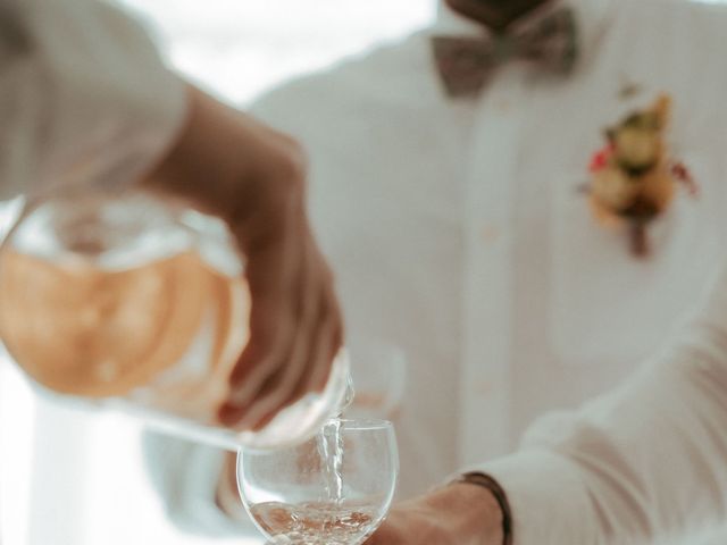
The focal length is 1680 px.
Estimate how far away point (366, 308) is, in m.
1.29
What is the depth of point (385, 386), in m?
1.01
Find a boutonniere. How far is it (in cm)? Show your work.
Location: (636, 174)
Edges: (632, 252), (660, 95)
Size in the image = sqrt((660 - 632)**2 + (252 - 95)**2) = 159 px
Real size ~ 11.9 cm
Distance from the camera = focal length * real size / size in the image = 1680 * 11.9 / 159 = 125.7 cm
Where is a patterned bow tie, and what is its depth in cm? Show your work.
Location: (503, 48)
Edges: (439, 69), (575, 34)
Size in the image = sqrt((575 - 439)**2 + (69 - 34)**2) = 140 px
Real size ~ 11.1 cm
Distance from the camera = focal length * real size / size in the image = 1680 * 11.1 / 140 = 133.2 cm
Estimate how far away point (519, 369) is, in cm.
126.6
